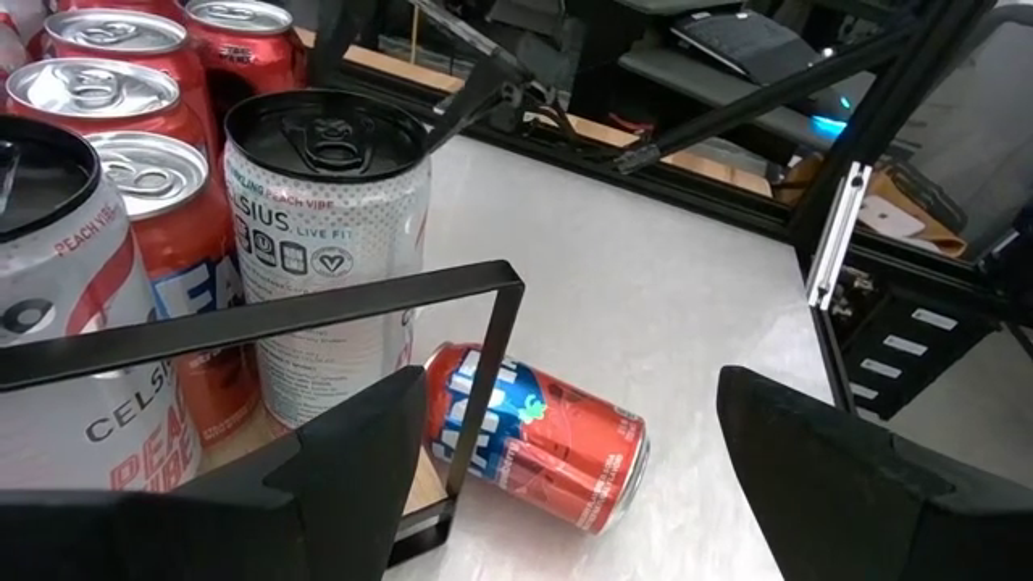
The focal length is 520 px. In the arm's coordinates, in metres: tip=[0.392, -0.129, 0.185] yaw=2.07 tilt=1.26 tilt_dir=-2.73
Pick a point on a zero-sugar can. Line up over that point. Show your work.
Zero-sugar can: pixel (328, 162)
Spot straight below the gripper: below the image
Error right in the image ~ -0.066 m
Error up in the image ~ 0.055 m
Image right, in the arm's axes = (cos(yaw), sin(yaw)) = (cos(2.07), sin(2.07)) = (-0.479, 0.878)
Image up, in the arm's axes = (-sin(yaw), cos(yaw)) = (-0.878, -0.479)
Move = error right * image right + error up * image up = -0.066 * (-0.479, 0.878) + 0.055 * (-0.878, -0.479) = (-0.017, -0.084) m
New position = tip + move = (0.392, -0.129) + (-0.017, -0.084) = (0.375, -0.213) m
Length of the move = sqrt((-0.017)**2 + (-0.084)**2) = 0.086 m
Lined up already (within 0.02 m)? 0.086 >= 0.02, so no
